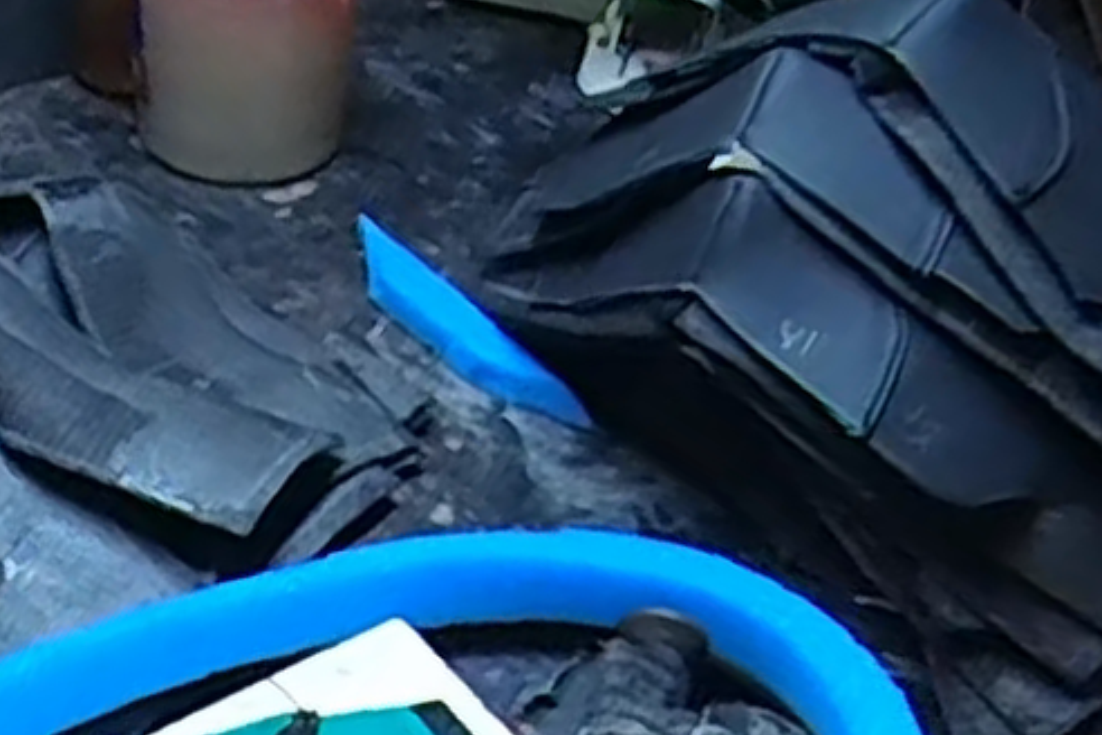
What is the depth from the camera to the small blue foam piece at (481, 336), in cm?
65.4
